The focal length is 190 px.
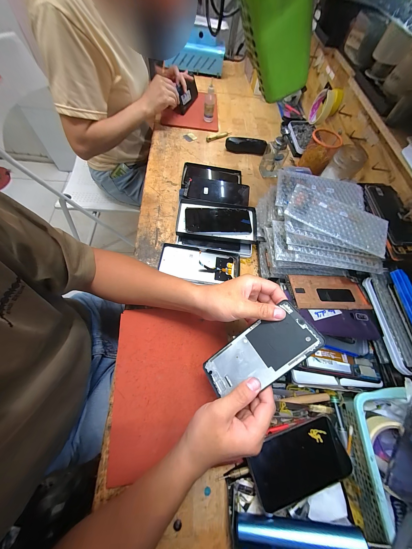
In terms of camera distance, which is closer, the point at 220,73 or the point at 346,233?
the point at 346,233

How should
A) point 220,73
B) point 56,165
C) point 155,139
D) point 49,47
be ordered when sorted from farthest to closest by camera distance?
point 56,165 > point 220,73 > point 155,139 > point 49,47

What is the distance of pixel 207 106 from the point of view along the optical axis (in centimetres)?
61.7

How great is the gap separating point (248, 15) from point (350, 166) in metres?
0.426

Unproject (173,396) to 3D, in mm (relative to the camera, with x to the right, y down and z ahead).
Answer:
(-55, 208, 322)

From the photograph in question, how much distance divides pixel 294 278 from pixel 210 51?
0.894 meters

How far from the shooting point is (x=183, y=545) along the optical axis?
10.07 inches

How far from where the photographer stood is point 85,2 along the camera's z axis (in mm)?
385

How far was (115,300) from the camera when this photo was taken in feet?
1.155

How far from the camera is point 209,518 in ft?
0.879

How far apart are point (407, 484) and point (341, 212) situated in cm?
41.8

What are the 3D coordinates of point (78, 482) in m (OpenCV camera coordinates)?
(-0.415, 0.679, 0.621)

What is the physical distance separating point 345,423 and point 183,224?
0.487 meters

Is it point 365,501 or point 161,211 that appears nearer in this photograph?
point 365,501

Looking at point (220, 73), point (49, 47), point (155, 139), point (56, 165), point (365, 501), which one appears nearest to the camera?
point (365, 501)

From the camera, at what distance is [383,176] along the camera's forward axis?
440 mm

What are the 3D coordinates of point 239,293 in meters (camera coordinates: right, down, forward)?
(0.048, 0.027, 0.271)

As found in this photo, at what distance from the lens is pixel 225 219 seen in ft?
1.528

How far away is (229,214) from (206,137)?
337 millimetres

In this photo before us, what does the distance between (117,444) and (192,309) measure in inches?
9.04

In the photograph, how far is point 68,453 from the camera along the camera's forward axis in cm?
36.0

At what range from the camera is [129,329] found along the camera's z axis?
1.165 ft

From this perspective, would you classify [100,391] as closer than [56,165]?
Yes
